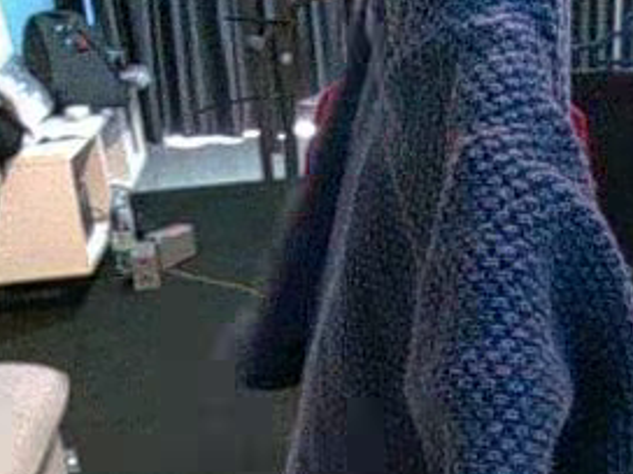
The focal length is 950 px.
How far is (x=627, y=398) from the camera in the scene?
3.47 inches

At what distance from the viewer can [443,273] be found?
7.5 centimetres

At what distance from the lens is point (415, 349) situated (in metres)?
0.077

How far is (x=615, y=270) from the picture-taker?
0.264 ft

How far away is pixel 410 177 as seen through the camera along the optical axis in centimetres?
9.4

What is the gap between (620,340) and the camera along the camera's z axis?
8.7 centimetres

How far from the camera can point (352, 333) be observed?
0.368 ft

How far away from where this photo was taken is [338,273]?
0.384 ft

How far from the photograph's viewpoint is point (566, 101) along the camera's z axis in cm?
8.5
